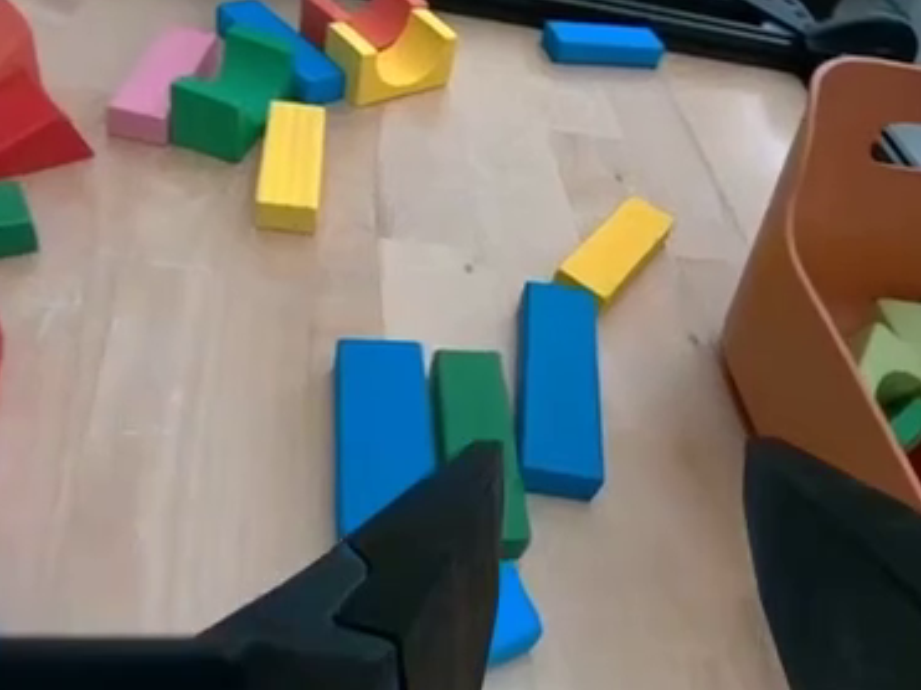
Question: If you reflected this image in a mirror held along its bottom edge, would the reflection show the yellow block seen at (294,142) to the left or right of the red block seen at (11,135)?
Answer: right

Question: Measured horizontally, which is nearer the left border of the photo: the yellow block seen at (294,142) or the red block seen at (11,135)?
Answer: the red block

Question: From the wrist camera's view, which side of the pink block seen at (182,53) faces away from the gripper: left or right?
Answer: left

